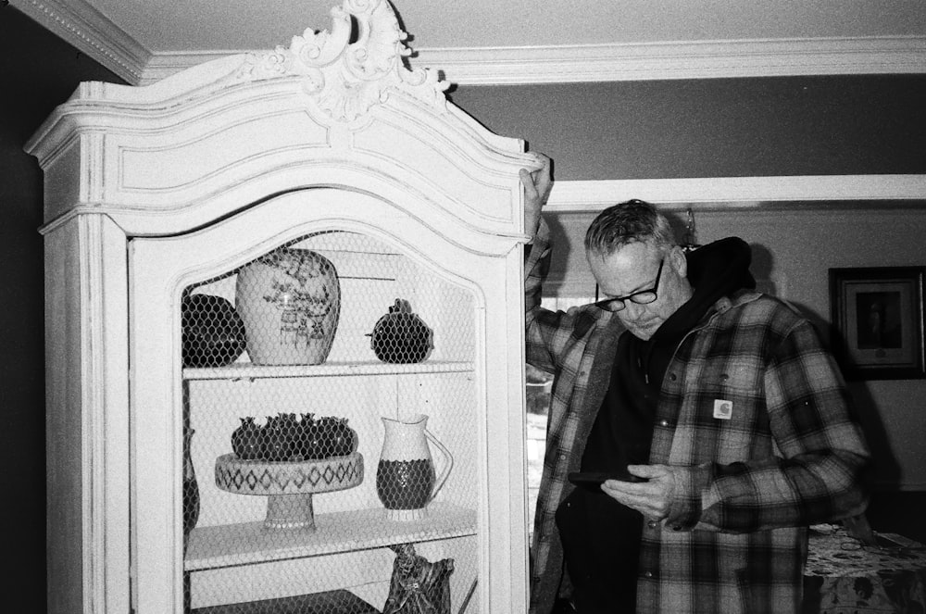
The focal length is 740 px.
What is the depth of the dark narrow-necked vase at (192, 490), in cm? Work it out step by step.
Edge pixels: (190, 428), (189, 536)
True size ≈ 19.9 cm
Apparent size = sqrt((190 - 189)^2 + (536 - 428)^2) = 108 px
Distance = focal length * true size / apparent size = 740 * 19.9 / 108 = 136.4 cm
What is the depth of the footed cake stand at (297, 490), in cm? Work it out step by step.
Edge pixels: (214, 480), (363, 479)
True size ≈ 29.8 cm
Apparent size = sqrt((363 - 214)^2 + (480 - 479)^2) = 149 px
Distance = focal length * true size / apparent size = 740 * 29.8 / 149 = 148.0 cm
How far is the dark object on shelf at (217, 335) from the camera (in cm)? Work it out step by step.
Edge pixels: (213, 295), (213, 367)
True size ≈ 13.5 cm
Apparent size = 367 - 295 = 72 px
Distance = focal length * true size / apparent size = 740 * 13.5 / 72 = 138.8 cm
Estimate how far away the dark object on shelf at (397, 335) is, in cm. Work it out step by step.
Edge pixels: (400, 299), (400, 364)
True size ≈ 13.6 cm
Apparent size = 364 - 299 = 65 px
Distance = focal length * true size / apparent size = 740 * 13.6 / 65 = 154.8 cm
